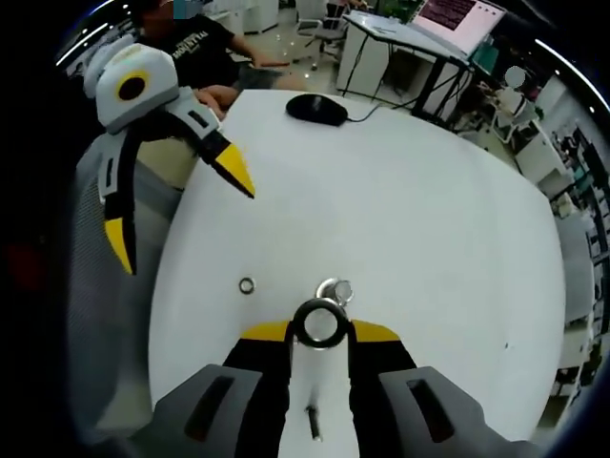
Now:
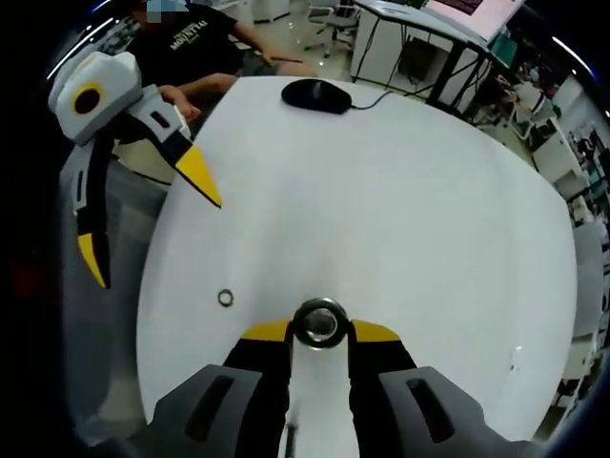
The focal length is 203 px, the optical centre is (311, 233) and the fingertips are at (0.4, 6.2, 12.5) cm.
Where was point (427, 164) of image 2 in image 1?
[415, 169]
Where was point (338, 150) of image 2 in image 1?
[338, 157]
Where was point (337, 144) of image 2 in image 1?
[337, 152]
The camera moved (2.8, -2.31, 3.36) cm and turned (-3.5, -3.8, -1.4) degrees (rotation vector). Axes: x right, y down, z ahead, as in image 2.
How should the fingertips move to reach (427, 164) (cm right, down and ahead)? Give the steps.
Same point in image 1: (415, 169)
Lens distortion: too large to triangulate
Depth by eye ≈ 24.5 cm
Right of the camera ≈ 16.6 cm
Down from the camera ≈ -9.9 cm
From the fingertips = (right, down, depth) - fingertips = (16.6, -9.9, 24.5) - (0.4, 6.2, 12.5) = (16.2, -16.1, 12.0) cm
Between the fingers? no
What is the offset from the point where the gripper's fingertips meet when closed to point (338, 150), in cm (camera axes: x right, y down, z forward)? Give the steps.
Same point in image 1: (338, 157)
Lens distortion: small
Without the rotation = (338, 157) rotated by (3.5, 3.8, 1.4) degrees = (355, 142)
Disparity in x = 355 - 338 = 17 px
Pixels from centre = 355 - 311 = 44 px
Depth = (focal length · move right - pixels from centre · move ahead) / disparity = (203 · 2.8 - 44 · 3.36) / 17 = (568.4 - 147.84) / 17 = 420.56 / 17 = 24.7 cm
Right of the camera ≈ 3.5 cm
Down from the camera ≈ -10.9 cm
From the fingertips = (right, down, depth) - fingertips = (3.5, -10.9, 24.7) - (0.4, 6.2, 12.5) = (3.1, -17.1, 12.2) cm
Between the fingers? no
